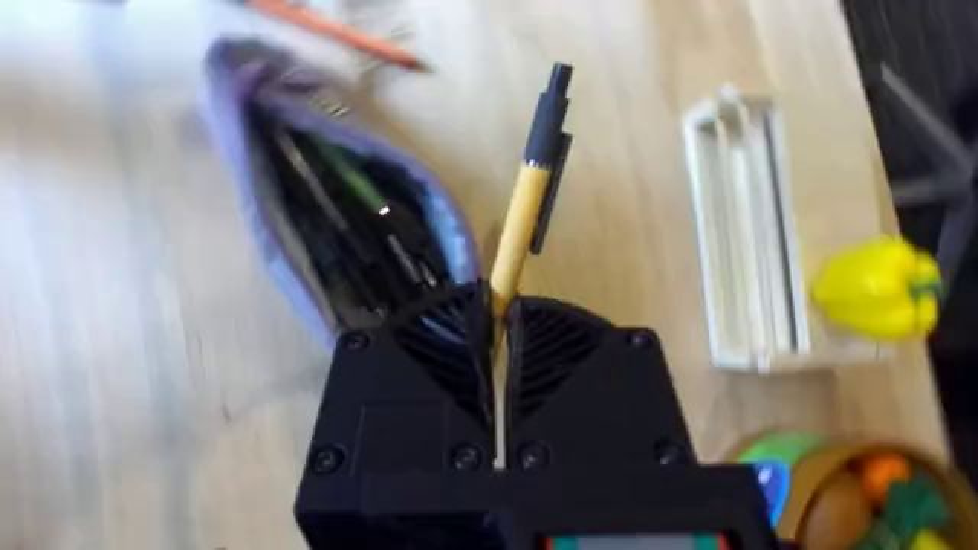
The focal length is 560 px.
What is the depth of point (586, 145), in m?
0.418
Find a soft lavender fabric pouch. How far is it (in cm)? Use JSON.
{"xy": [260, 77], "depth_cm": 30.5}
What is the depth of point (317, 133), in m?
0.320
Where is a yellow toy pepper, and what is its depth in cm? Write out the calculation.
Pixel: (877, 283)
Edge pixels: (877, 239), (877, 338)
Size in pixels = 338 - 239 = 99 px
True size ~ 6.0 cm
Depth = focal length * true size / size in pixels = 560 * 6.0 / 99 = 33.9 cm
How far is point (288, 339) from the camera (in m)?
0.361
